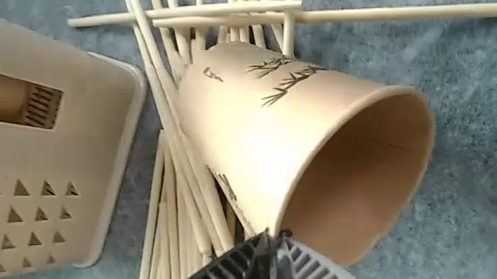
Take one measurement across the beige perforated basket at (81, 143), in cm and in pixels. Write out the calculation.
True size ≈ 13.7 cm
Edges: (73, 46), (73, 266)
Size in the image = 266 - 46 = 220 px
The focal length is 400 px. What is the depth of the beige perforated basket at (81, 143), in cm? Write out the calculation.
Depth = focal length · true size / size in the image = 400 · 13.7 / 220 = 24.9 cm
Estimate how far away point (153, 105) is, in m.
0.26
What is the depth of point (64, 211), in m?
0.24
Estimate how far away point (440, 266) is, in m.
0.19
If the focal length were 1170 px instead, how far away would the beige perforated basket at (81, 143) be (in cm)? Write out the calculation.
Depth = focal length · true size / size in the image = 1170 · 13.7 / 220 = 72.9 cm
